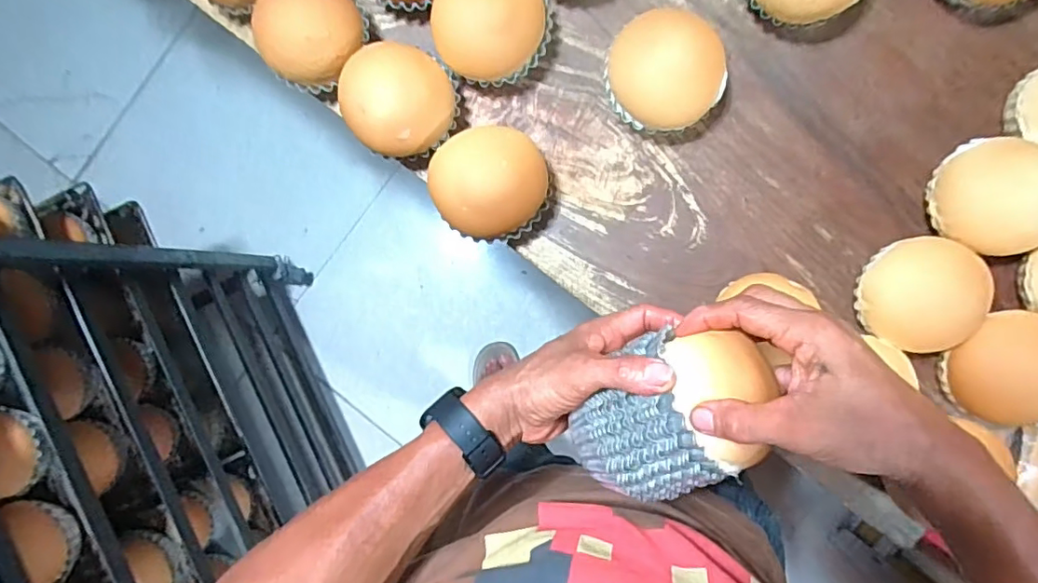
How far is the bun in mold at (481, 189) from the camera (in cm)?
48.2
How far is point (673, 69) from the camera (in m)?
0.43
